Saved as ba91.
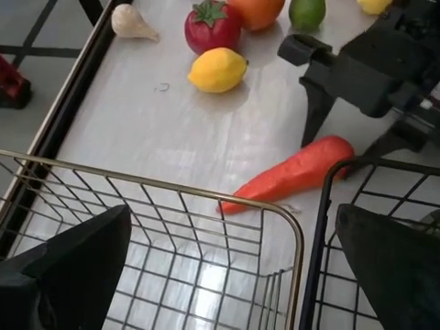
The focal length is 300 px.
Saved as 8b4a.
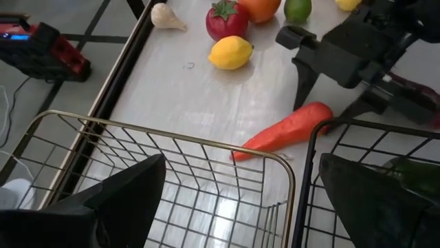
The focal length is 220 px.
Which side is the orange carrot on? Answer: right
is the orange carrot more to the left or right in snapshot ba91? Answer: right
